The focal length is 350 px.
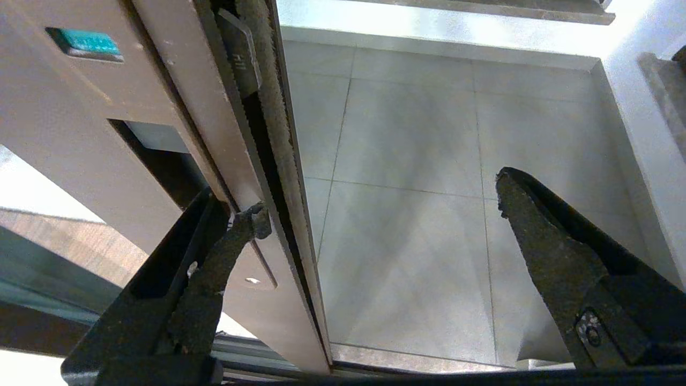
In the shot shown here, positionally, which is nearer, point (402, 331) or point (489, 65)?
point (402, 331)

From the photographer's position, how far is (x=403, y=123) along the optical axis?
59.00 inches

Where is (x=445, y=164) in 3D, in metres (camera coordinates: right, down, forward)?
(0.412, -0.119, 1.405)

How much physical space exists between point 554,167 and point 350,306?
3.257ft

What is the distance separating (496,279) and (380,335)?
0.45 meters

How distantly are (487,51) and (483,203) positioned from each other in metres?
0.86

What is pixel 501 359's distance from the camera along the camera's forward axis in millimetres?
1082

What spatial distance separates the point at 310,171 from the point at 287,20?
87.8cm

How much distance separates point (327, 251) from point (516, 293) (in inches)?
26.40

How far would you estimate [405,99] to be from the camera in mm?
1554

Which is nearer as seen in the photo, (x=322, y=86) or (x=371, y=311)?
(x=371, y=311)

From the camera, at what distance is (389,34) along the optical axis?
1.74 metres

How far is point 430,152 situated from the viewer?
1.43 metres

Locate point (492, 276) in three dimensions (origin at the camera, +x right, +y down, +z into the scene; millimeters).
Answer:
(521, 289, 1200)

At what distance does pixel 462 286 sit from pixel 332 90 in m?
1.01

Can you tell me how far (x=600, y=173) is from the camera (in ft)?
4.47

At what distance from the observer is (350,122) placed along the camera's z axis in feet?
4.95

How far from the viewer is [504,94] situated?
1.55 meters

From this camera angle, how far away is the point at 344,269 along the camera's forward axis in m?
1.23

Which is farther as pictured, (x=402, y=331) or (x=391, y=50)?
(x=391, y=50)

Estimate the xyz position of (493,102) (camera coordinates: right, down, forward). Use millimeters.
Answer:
(667, -408, 1531)
